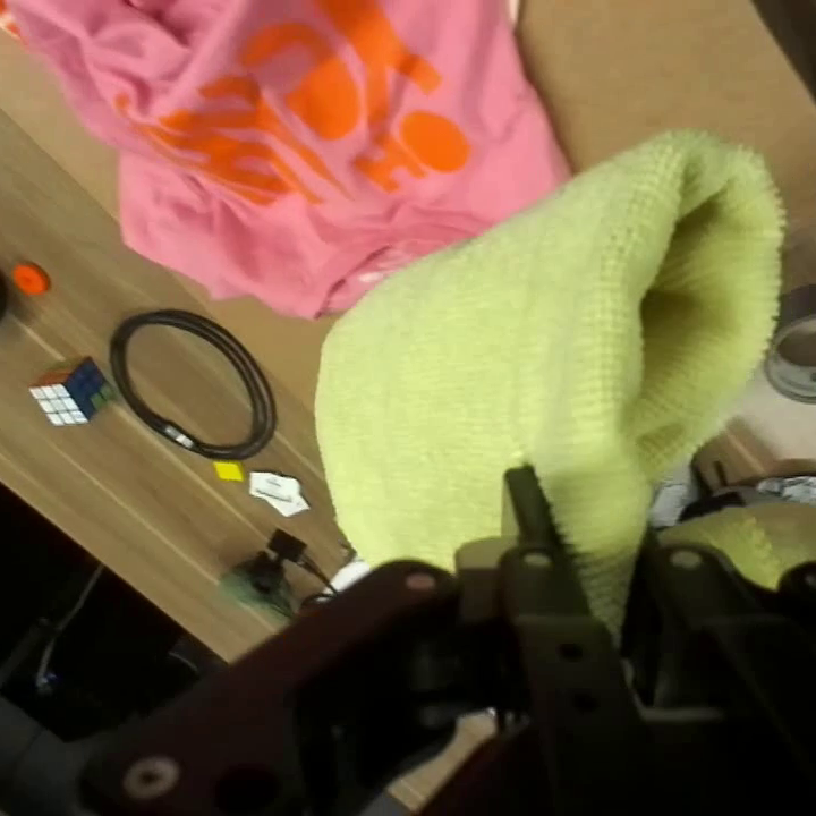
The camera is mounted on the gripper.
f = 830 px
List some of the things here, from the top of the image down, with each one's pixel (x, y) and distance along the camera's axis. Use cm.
- pink shirt: [291, 155]; 41.1 cm
- orange bottle cap: [30, 279]; 95.8 cm
- rubik's cube: [71, 392]; 99.4 cm
- coiled black cable: [262, 400]; 96.8 cm
- white paper scrap: [285, 493]; 106.9 cm

